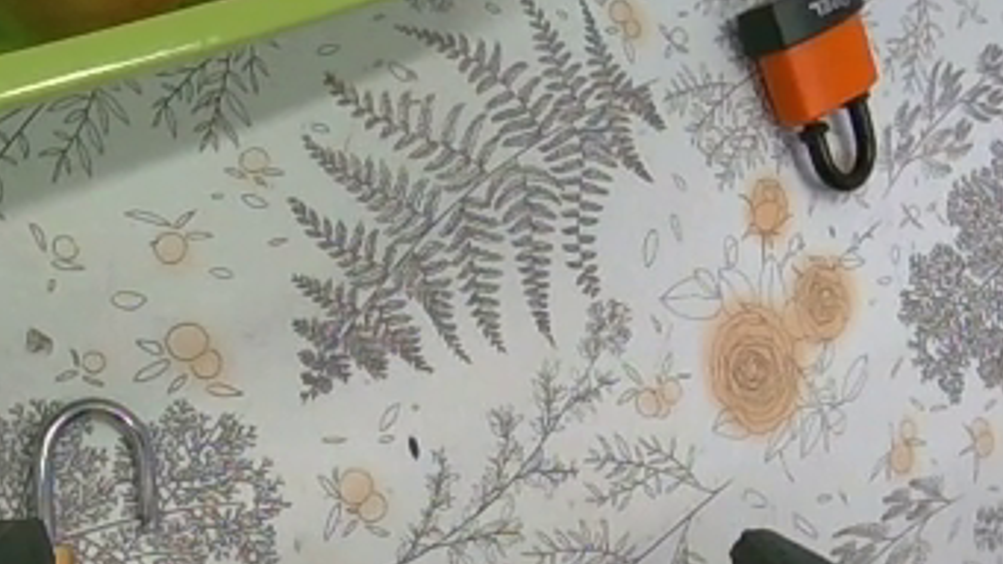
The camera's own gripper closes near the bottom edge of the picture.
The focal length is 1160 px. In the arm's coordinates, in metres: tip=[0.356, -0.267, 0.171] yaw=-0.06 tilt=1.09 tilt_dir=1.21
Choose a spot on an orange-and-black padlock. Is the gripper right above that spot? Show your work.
Orange-and-black padlock: at (810, 48)
Spot straight below the gripper: (87, 553)
Offset right in the picture: about 0.220 m
Offset up in the picture: about 0.168 m
Picture right, in the arm's axes = (cos(yaw), sin(yaw)) = (cos(-0.06), sin(-0.06)) = (0.998, -0.060)
Picture up, in the arm's axes = (-sin(yaw), cos(yaw)) = (0.060, 0.998)
Move = offset right * picture right + offset up * picture up = 0.220 * (0.998, -0.060) + 0.168 * (0.060, 0.998) = (0.230, 0.154) m
New position = tip + move = (0.356, -0.267) + (0.230, 0.154) = (0.586, -0.113) m
Distance to move = sqrt(0.230^2 + 0.154^2) = 0.277 m
Lined up (within 0.02 m)? 0.277 >= 0.02, so no
